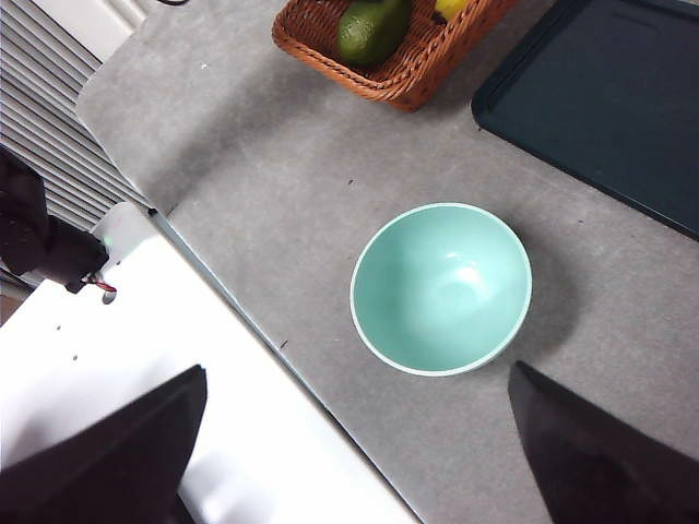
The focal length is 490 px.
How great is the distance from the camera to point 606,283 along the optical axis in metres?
0.33

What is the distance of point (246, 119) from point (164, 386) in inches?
18.73

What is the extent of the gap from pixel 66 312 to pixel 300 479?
0.34 metres

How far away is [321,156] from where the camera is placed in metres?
0.47

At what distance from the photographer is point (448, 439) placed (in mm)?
333

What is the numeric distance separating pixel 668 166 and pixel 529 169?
92 mm

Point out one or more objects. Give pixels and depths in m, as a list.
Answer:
- table [262,218]: 0.476 m
- teal bowl [441,287]: 0.369 m

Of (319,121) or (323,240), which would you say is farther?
(319,121)

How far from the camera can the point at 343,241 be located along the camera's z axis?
1.404 feet

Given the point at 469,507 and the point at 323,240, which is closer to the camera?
the point at 469,507

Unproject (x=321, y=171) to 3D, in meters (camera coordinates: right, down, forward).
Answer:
(-0.035, -0.084, 0.468)

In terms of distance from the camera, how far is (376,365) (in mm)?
374

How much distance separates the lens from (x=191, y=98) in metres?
0.59

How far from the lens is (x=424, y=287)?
0.37 meters

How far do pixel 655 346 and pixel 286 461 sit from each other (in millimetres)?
266

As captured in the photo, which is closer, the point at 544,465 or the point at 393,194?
the point at 544,465

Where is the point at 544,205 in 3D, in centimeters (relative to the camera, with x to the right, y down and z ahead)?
(13.9, -4.1, 36.8)

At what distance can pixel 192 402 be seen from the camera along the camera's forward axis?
113 millimetres
